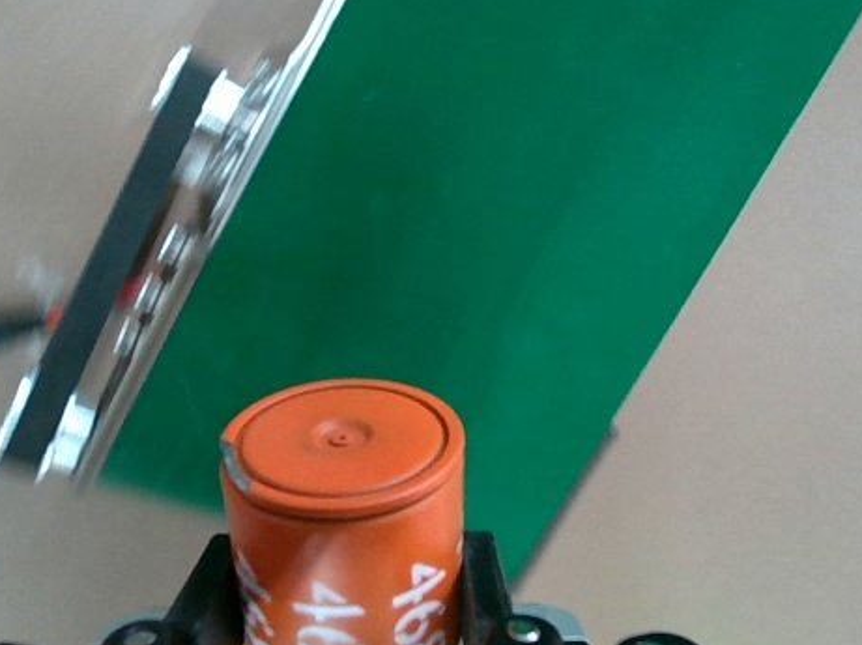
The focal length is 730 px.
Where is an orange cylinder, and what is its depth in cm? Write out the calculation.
Position in the image: (341, 468)
Endpoints: (234, 559), (460, 559)
Size in pixels = 460 − 234 = 226 px
Physical size ≈ 4.1 cm
Depth = focal length × physical size ÷ size in pixels = 730 × 4.1 ÷ 226 = 13.2 cm
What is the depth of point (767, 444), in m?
0.383
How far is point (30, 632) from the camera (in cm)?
28.2
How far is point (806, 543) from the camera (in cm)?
41.9
